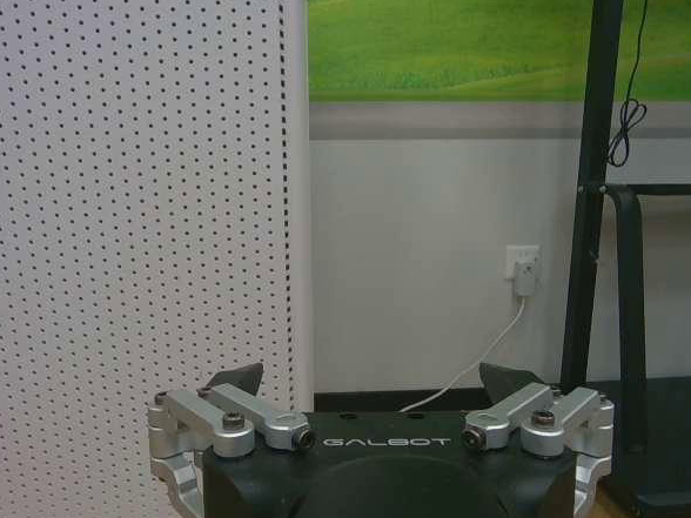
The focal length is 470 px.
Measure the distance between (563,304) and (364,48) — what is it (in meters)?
0.790

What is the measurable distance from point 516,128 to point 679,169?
430 millimetres

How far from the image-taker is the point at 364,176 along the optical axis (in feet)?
3.563

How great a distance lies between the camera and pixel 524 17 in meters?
1.041

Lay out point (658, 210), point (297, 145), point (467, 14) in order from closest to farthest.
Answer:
1. point (297, 145)
2. point (467, 14)
3. point (658, 210)

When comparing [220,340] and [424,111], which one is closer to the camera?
[220,340]

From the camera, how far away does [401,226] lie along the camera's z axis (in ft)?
3.647

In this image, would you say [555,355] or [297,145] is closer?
[297,145]

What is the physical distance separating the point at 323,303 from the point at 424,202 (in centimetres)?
34.5

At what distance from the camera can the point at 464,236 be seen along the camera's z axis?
112.5 cm

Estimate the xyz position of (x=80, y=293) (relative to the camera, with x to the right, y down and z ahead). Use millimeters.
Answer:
(-331, 43, 577)

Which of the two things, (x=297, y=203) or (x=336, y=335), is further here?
(x=336, y=335)

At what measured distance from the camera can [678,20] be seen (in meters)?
1.059

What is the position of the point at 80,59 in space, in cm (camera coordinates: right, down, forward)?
(-30.3, -22.8, 53.0)

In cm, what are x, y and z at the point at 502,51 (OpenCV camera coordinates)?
(35.7, -47.3, 105.2)

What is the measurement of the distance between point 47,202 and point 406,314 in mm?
811

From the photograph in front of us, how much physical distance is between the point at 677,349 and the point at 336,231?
95.8 centimetres

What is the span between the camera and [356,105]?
1.056 meters

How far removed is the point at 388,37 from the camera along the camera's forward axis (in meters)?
1.034

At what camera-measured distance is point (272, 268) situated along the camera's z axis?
1.923ft

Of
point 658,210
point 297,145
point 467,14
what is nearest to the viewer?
point 297,145

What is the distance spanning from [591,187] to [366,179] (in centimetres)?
48.6

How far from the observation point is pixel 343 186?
1.087 metres
